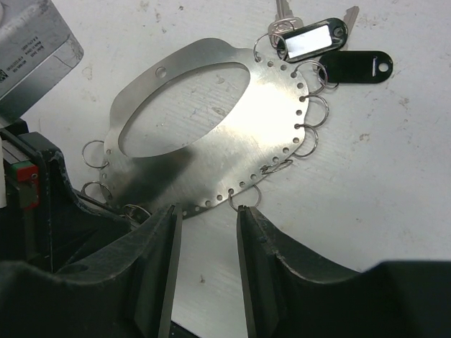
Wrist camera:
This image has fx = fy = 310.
The silver metal plate at pixel (190, 176) sits 9 cm from the gripper's fingertips.
Centering the tool tip on the key at pixel (287, 23) calls for a sideways translation of 6 cm to the right.
The approach depth from the fingertips to the key at pixel (287, 23) is about 15 cm.
